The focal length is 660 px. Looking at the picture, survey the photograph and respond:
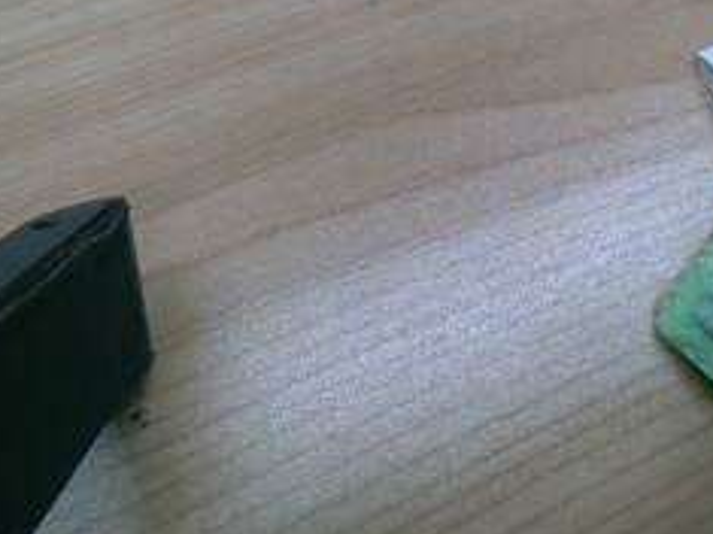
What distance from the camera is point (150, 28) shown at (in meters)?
0.12

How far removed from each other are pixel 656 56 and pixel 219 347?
3.49 inches

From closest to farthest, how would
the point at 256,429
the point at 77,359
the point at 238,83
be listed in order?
1. the point at 77,359
2. the point at 256,429
3. the point at 238,83

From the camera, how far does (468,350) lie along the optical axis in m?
0.10

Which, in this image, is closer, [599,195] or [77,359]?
[77,359]

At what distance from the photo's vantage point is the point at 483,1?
0.12m

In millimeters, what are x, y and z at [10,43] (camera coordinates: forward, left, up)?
(121, 61, 40)

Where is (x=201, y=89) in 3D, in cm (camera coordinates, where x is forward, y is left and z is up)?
(11.5, 2.6, 3.1)

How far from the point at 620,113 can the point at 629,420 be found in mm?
51

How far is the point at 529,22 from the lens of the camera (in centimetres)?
11.5

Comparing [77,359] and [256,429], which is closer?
[77,359]

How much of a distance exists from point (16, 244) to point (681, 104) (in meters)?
0.10

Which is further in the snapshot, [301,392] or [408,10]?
[408,10]

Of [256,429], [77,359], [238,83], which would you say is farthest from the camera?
[238,83]

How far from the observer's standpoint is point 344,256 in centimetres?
10.2

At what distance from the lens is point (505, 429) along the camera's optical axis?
9.2 cm

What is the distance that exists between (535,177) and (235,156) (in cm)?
4.9

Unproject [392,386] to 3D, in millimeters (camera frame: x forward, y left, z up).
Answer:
(95, -5, -17)

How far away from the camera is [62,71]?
0.388 feet

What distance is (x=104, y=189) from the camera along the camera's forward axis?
0.11 metres

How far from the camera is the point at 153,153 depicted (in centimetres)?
11.1

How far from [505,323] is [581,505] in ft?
0.09

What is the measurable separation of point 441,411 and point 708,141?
0.209ft
